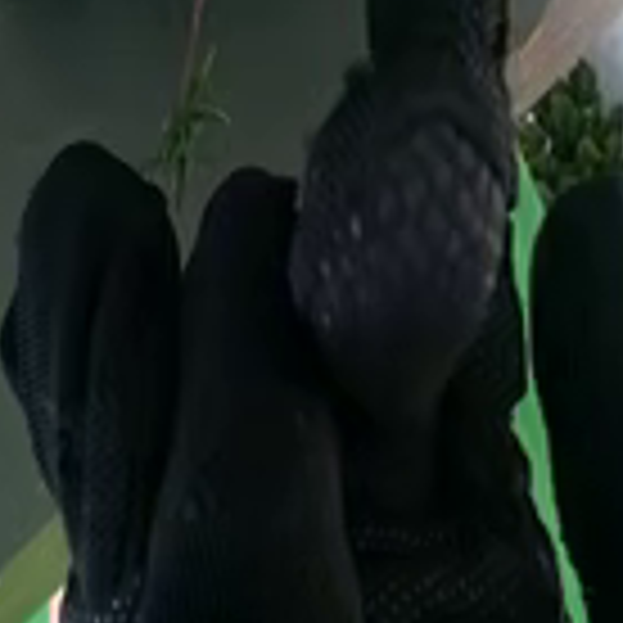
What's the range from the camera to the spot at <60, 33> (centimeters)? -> 10.6 cm
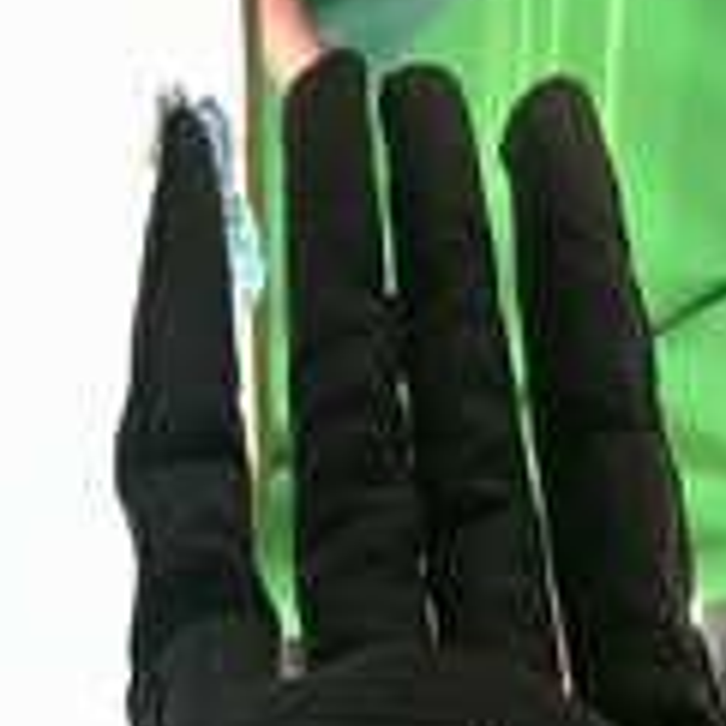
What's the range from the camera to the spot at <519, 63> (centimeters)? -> 155.8 cm
